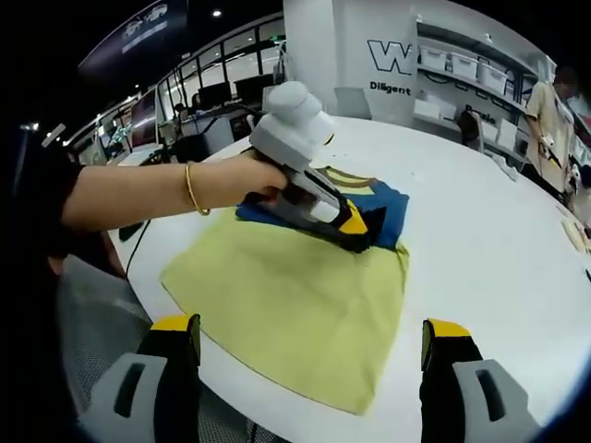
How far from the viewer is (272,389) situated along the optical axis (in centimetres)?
16.0

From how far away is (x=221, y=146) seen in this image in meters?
2.040

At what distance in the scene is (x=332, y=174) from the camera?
45.4 centimetres

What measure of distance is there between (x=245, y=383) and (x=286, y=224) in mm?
258

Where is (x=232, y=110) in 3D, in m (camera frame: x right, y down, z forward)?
(-0.875, -1.418, 1.836)

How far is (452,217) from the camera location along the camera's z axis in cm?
33.1

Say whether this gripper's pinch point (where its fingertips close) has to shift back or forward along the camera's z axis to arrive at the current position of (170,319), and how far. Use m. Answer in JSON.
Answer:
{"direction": "back", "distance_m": 0.046}

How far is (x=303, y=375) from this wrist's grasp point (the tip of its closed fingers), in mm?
113

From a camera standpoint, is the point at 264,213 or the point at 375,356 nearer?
the point at 375,356

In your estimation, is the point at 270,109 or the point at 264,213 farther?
the point at 264,213

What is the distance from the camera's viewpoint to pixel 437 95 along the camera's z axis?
5.058 feet

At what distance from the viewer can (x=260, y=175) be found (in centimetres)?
17.3

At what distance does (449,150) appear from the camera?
617 millimetres

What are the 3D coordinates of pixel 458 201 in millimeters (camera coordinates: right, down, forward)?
(370, -73, 367)

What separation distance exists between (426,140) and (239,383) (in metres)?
0.993

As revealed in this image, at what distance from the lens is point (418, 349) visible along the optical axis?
0.573 ft

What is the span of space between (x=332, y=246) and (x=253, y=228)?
0.146m

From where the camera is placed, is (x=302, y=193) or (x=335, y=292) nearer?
(x=302, y=193)

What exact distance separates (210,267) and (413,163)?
0.591 metres

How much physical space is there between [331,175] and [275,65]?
8.306 ft

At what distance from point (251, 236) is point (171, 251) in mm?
177

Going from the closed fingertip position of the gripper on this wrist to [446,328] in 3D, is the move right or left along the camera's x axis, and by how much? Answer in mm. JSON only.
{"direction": "right", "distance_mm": 60}

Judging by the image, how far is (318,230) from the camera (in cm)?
32.5

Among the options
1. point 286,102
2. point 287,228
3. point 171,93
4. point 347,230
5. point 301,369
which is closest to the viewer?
point 286,102

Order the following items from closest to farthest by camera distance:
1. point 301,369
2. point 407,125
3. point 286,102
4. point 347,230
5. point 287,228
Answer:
1. point 286,102
2. point 301,369
3. point 347,230
4. point 287,228
5. point 407,125

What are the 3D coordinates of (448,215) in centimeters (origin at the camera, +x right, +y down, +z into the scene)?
(30.1, -3.4, 33.5)

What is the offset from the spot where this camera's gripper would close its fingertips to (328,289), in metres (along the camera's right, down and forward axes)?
(0.017, 0.022, 0.122)
